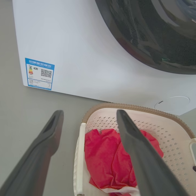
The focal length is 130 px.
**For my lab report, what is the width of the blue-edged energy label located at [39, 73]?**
2.9 inches.

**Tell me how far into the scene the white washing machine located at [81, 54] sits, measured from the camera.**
12.9 inches.

